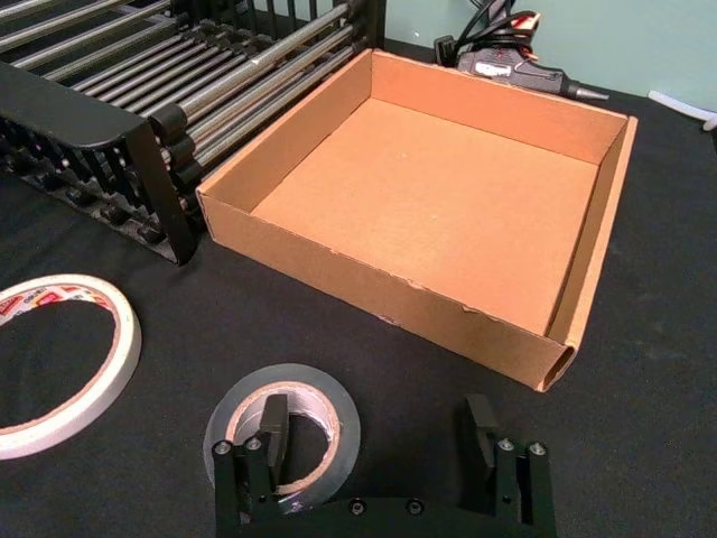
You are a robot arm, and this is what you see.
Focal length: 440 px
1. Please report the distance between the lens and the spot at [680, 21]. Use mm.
Roughly 331 mm from the viewpoint.
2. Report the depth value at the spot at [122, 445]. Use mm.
I'd estimate 187 mm.
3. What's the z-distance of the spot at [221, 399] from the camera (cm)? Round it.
The camera is 20 cm from the spot at [221, 399].
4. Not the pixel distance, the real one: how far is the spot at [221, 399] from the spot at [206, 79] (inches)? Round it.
Around 11 in, point to point.
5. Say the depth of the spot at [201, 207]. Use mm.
It's roughly 256 mm from the lens.
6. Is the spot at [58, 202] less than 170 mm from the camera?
No
